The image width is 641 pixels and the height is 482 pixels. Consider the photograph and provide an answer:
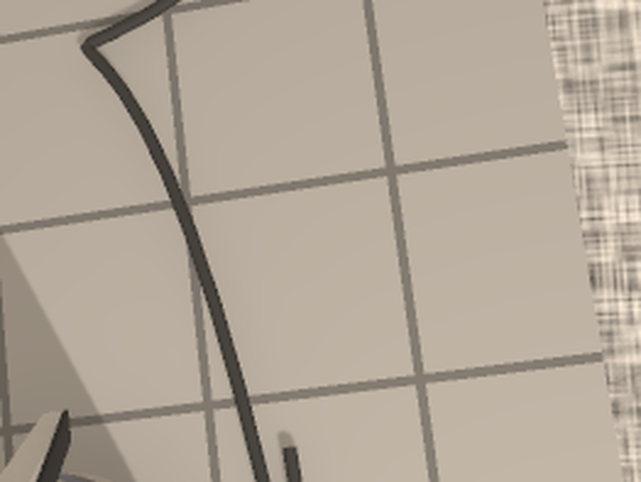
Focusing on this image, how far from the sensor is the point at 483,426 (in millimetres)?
282

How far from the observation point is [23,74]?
31.5cm

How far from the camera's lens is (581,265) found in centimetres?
28.9

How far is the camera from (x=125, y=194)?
30.5cm
